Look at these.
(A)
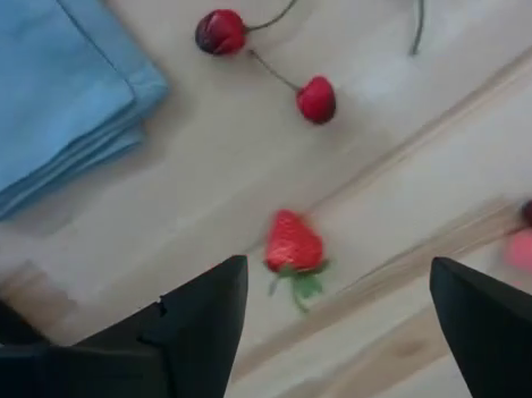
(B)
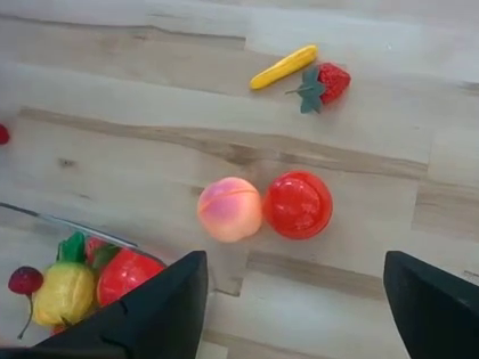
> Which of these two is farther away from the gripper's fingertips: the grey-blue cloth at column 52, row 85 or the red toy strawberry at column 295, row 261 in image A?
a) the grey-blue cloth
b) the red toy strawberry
a
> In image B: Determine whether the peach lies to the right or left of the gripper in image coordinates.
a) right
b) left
b
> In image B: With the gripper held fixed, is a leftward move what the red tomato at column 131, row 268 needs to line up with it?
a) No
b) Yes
a
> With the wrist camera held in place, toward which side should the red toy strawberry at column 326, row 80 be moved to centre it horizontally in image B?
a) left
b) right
a
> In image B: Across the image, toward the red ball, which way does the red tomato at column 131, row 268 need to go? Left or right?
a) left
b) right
b
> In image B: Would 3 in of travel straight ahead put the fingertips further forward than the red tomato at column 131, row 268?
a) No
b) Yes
a
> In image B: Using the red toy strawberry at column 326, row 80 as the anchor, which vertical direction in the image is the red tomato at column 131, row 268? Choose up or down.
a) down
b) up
a
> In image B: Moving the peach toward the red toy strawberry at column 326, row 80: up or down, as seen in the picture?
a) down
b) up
b
